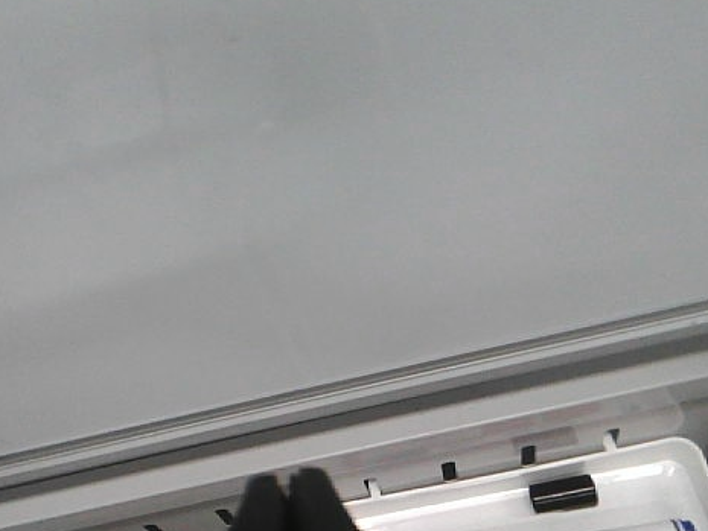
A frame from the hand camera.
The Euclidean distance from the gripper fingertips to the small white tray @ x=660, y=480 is 32.0 cm.
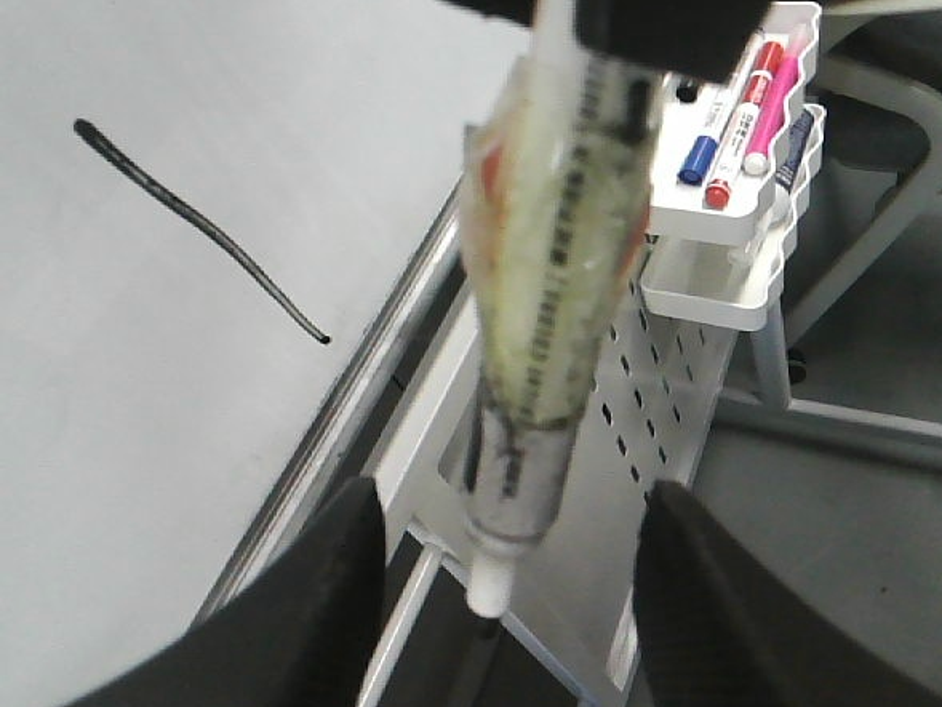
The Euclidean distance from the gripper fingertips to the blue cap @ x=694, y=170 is 40.8 cm.
